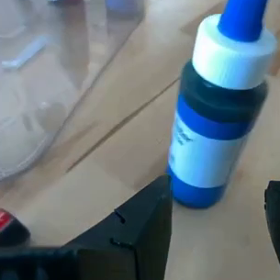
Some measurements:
Q: How far is the blue-capped food coloring bottle @ column 215, row 127 from where the picture was taken?
A: about 0.110 m
Q: is the camera less than 0.3 m away from the point at column 250, row 193
Yes or no?
A: yes
Q: Would you say the point at column 73, row 50 or the point at column 264, row 129 is farther from the camera?
A: the point at column 73, row 50
Q: distance from camera to the point at column 136, row 190?
A: about 0.165 m
